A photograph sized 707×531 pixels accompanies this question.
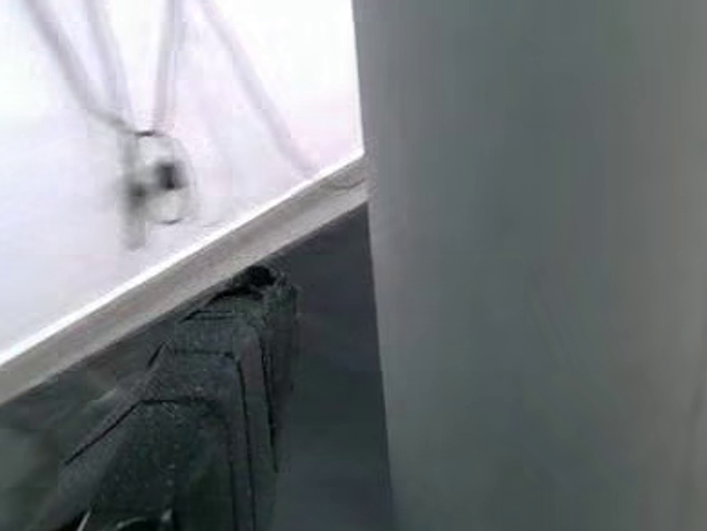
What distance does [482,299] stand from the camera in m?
0.057

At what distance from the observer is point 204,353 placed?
0.080 m

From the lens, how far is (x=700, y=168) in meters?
0.044

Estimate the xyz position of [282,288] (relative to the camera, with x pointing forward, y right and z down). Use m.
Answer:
(0.102, -0.009, 0.003)

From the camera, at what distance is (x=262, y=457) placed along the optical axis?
8.3cm

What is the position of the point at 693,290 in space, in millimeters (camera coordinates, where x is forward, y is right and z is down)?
(50, 24, 2)

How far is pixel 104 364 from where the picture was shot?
14.87 inches

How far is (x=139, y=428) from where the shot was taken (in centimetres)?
7.1

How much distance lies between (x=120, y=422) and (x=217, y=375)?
0.033 feet

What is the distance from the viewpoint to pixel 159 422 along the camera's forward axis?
0.232 feet

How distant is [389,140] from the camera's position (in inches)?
2.35

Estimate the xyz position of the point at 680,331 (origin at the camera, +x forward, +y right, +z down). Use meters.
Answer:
(0.052, 0.024, 0.005)

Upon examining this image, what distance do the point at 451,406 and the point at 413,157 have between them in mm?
23

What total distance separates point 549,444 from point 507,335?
11 mm

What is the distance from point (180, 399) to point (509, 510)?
0.107ft

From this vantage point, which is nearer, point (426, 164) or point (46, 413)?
point (426, 164)

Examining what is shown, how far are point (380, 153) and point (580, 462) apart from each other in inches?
1.19

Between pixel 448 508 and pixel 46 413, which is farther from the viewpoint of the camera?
pixel 46 413

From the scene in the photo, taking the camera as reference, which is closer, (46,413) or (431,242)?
(431,242)

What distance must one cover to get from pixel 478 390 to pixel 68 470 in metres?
0.037

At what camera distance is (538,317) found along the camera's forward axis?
0.055 metres
